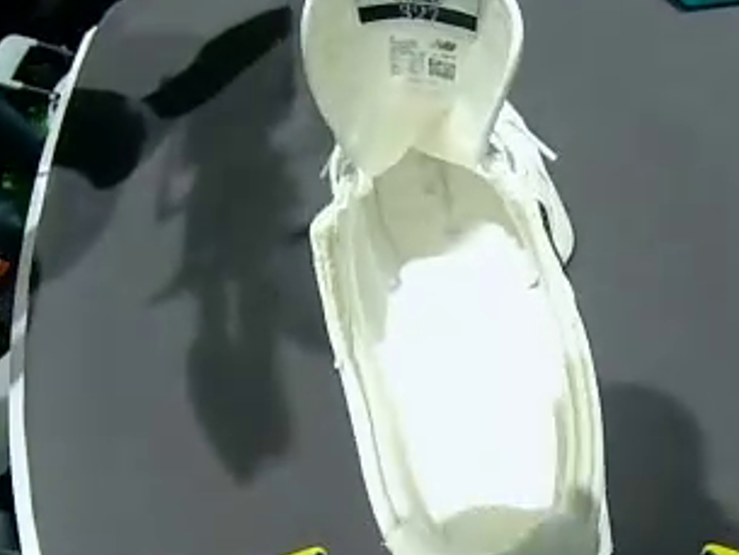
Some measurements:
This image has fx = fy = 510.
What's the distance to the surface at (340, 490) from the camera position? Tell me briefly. The z-distance from the camera to the surface at (340, 490) is 23.4 centimetres.
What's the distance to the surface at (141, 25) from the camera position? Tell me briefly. The z-distance from the camera to the surface at (141, 25) is 62.0 centimetres.
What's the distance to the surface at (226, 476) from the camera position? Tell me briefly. The z-distance from the camera to the surface at (226, 476) is 25.9 centimetres.
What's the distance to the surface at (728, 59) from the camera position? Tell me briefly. The z-distance from the camera to the surface at (728, 59) is 28.5 centimetres.
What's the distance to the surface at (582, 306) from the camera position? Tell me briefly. The z-distance from the camera to the surface at (582, 306) is 23.5 centimetres.
